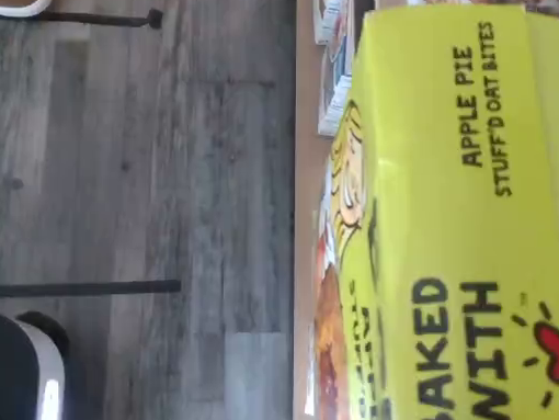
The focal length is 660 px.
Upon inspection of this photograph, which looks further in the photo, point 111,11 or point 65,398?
point 111,11

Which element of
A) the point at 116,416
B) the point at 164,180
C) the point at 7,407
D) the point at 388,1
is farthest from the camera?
the point at 164,180

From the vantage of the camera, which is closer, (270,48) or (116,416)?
(116,416)

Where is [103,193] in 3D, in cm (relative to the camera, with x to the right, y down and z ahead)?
(-27.9, -2.6, 105.8)

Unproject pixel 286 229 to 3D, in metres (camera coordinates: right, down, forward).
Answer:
(0.011, 0.032, 1.055)

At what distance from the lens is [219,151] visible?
42.80 inches

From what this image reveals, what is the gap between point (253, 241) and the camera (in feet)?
3.44

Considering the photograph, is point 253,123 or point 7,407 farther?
point 253,123

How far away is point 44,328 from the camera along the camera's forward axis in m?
0.85

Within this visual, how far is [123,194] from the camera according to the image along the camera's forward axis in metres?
1.06

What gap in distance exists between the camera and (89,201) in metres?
1.05

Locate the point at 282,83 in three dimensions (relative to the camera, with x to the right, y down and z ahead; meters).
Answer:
(0.005, -0.215, 1.128)

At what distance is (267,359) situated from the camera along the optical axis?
99.6cm

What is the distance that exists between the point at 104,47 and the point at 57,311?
44.7 centimetres

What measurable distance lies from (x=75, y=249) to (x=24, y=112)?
248 mm

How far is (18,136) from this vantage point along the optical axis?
3.545 feet

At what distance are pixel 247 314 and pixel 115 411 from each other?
23.2cm

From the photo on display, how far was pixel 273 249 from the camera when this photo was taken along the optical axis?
1045 millimetres

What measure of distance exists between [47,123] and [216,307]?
40.9 cm

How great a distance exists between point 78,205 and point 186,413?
1.188 ft

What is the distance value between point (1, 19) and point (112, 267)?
0.48m

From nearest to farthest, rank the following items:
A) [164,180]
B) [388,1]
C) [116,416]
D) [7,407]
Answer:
[388,1] → [7,407] → [116,416] → [164,180]

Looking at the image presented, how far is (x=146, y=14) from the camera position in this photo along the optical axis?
3.788 ft
